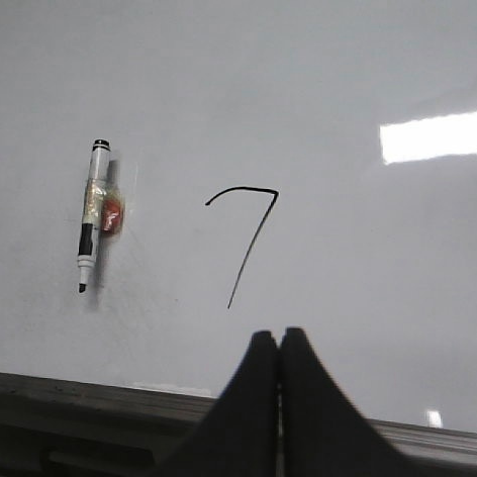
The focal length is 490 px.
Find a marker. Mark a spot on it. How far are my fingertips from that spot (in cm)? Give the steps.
Where the fingertips would meet: pixel (280, 366), depth ≈ 11.7 cm
Marker: pixel (95, 189), depth ≈ 42.8 cm
Ahead = object depth − fingertip depth = 42.8 − 11.7 = 31.1 cm
Right of the fingertips ≈ -15.8 cm
Down from the fingertips ≈ -6.9 cm
Total distance = √(ahead² + right² + down²) = √(31.1² + (-15.8)² + (-6.9)²) = 35.6 cm
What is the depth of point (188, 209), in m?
0.41
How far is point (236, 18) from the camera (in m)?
0.46
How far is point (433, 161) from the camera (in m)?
0.34
